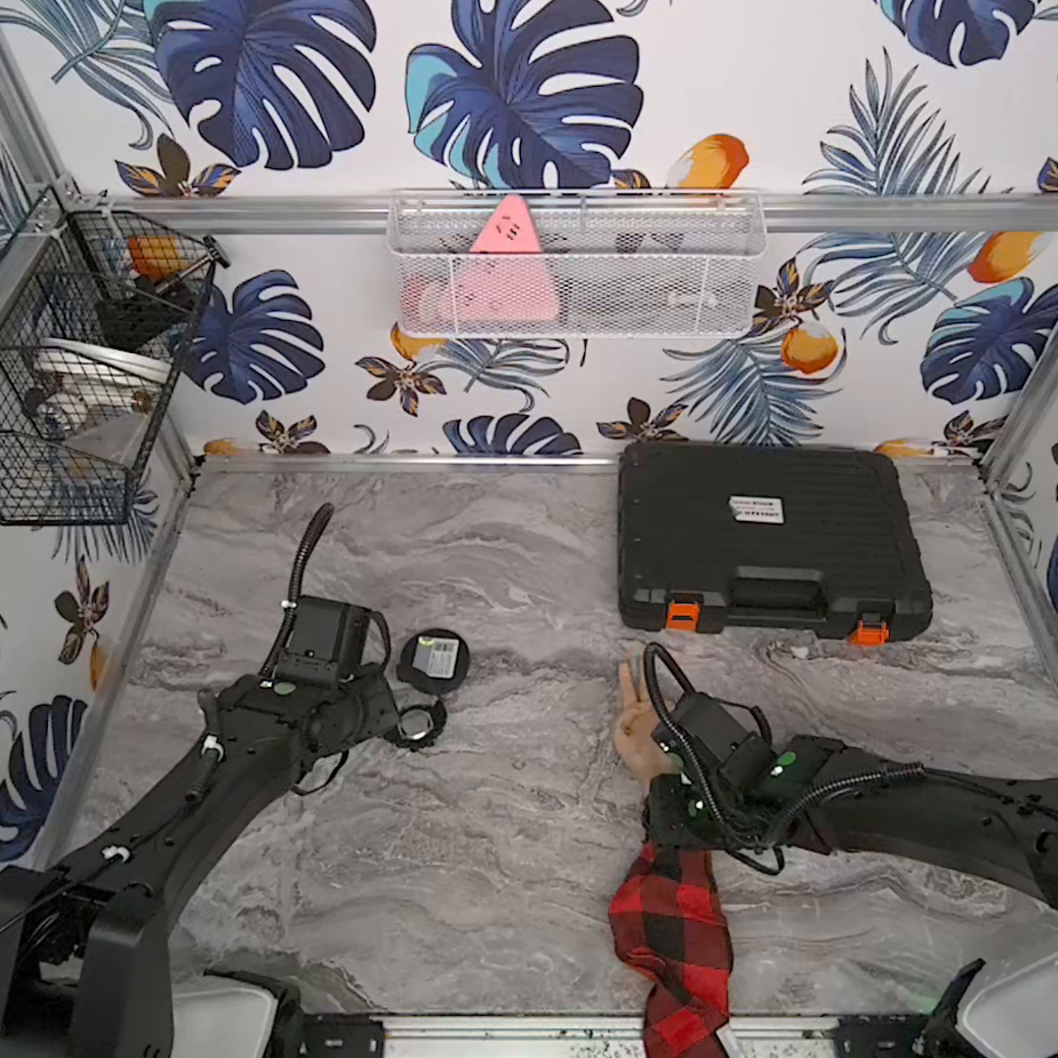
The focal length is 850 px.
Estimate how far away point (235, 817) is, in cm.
54.6
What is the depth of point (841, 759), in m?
0.64
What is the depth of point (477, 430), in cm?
125.1
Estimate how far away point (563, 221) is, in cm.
94.1
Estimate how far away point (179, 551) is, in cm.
114.0
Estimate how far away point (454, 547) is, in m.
1.15
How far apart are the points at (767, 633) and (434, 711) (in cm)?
42.3
